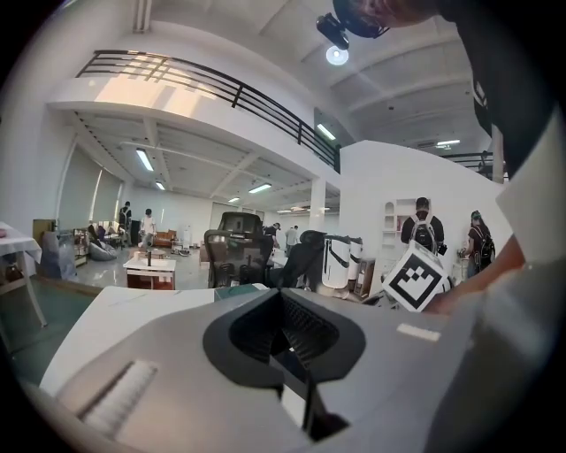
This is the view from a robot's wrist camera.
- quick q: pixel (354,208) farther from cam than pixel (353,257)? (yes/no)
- Yes.
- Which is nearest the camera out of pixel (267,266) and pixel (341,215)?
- Pixel (267,266).
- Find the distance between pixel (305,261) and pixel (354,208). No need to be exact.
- ~2.3 meters.
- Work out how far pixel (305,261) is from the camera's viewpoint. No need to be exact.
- ~1.4 meters.
